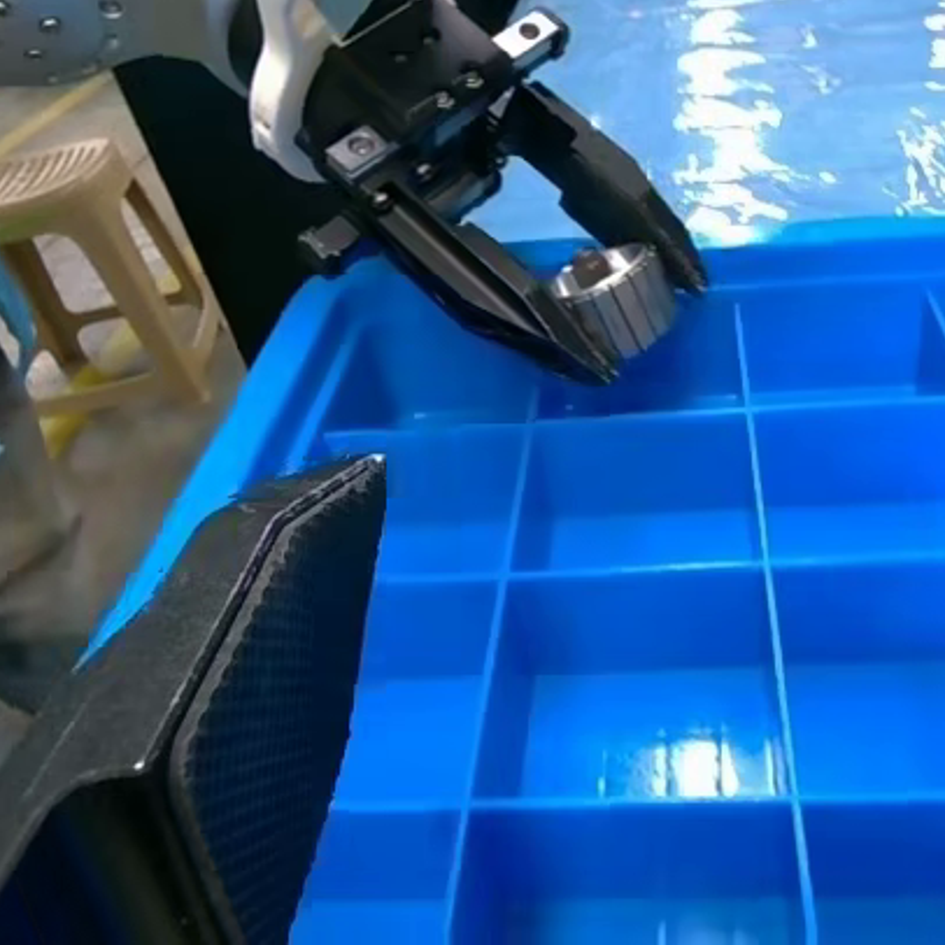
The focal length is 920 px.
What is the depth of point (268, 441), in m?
0.222
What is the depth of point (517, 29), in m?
0.246
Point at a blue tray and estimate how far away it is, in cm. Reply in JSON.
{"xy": [715, 666], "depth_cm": 20.5}
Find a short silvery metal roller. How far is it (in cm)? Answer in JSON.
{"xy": [617, 292], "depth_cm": 22.5}
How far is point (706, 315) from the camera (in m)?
0.268
